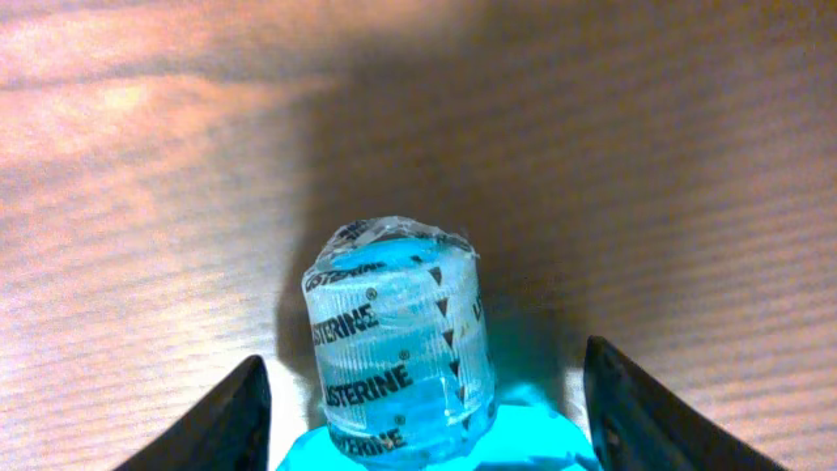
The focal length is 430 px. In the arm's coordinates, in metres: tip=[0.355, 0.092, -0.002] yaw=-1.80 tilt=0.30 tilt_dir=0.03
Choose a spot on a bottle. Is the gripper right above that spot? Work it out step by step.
Bottle: at (425, 419)
Spot straight below the gripper: (413, 389)
Gap right in the picture ~ 0.004 m
Gap up in the picture ~ 0.005 m, ignoring height (the point only appears below the landing spot because of the viewpoint)
Picture right, in the arm's axes = (cos(yaw), sin(yaw)) = (cos(-1.80), sin(-1.80)) = (-0.227, -0.974)
Picture up, in the arm's axes = (-sin(yaw), cos(yaw)) = (0.974, -0.227)
Move = gap right * picture right + gap up * picture up = 0.004 * (-0.227, -0.974) + 0.005 * (0.974, -0.227) = (0.004, -0.005) m
Target = tip + move = (0.355, 0.092) + (0.004, -0.005) = (0.359, 0.087) m
Distance to move = sqrt(0.004**2 + (-0.005)**2) = 0.006 m
Lined up (within 0.02 m)? 0.006 < 0.02, so yes
